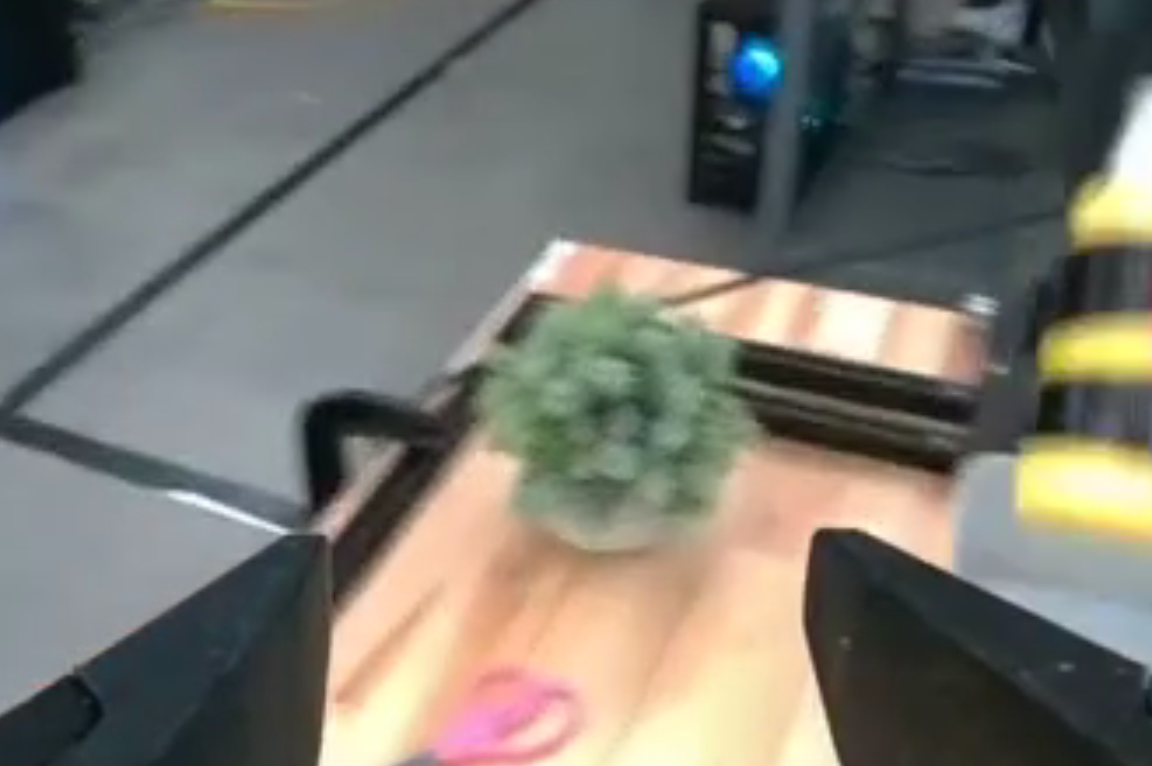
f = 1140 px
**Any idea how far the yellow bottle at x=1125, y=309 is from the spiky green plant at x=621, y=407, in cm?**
About 34.6cm.

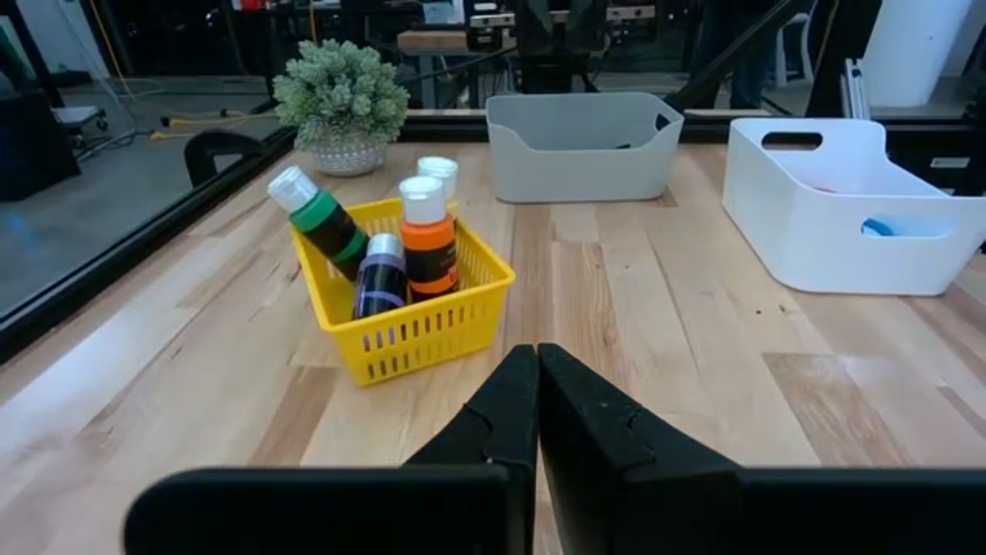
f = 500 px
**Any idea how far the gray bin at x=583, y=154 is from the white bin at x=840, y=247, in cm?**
About 23.4cm.

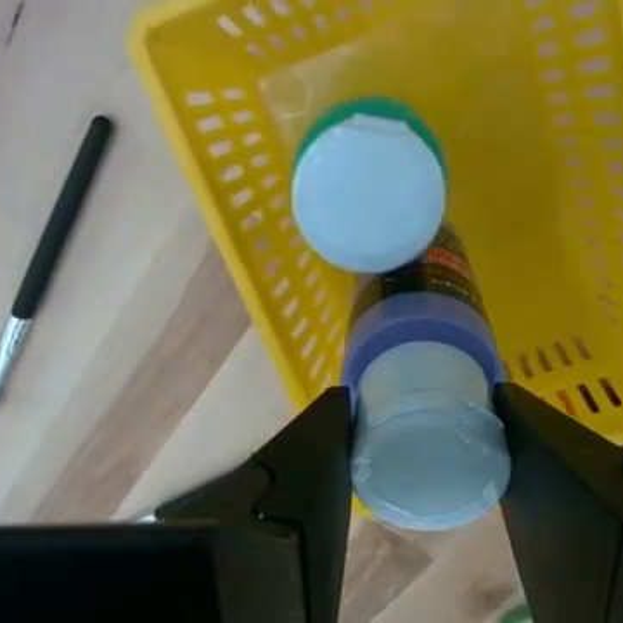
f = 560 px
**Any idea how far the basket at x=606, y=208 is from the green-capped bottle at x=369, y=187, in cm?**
About 9.7cm.

